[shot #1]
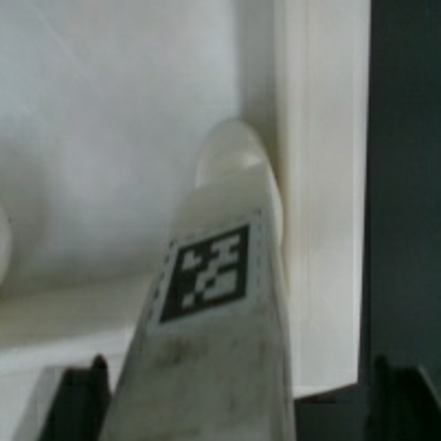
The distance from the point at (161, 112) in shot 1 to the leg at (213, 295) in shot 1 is 7.7 cm.
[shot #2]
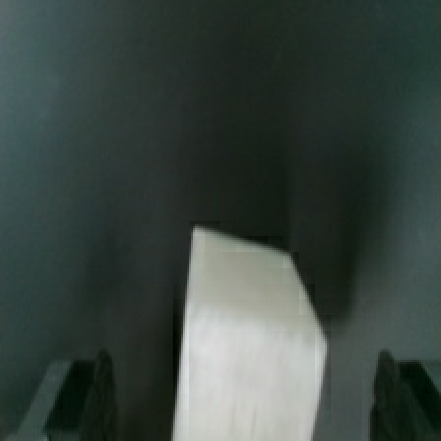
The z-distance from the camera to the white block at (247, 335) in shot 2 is 6.5 cm.
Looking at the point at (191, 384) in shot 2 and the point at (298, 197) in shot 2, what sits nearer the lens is the point at (191, 384) in shot 2.
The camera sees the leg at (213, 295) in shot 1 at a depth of 8.1 cm.
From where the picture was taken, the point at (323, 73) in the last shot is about 8.8 cm away.
